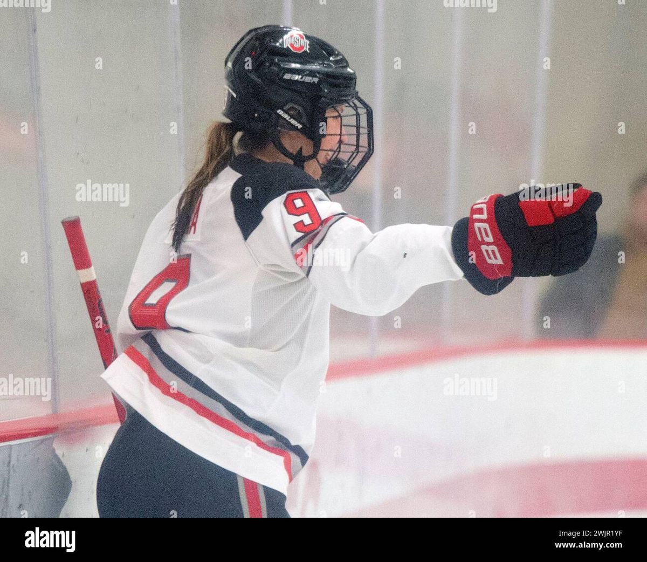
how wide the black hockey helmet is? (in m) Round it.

I'd estimate 0.2 metres.

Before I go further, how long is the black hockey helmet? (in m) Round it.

Approximately 0.3 metres.

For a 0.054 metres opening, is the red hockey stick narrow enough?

Yep.

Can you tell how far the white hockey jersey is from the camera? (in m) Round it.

I'd estimate 1.8 metres.

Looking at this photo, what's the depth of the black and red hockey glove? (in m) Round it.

The camera is 1.6 metres from the black and red hockey glove.

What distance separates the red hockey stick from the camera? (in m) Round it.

2.2 metres or so.

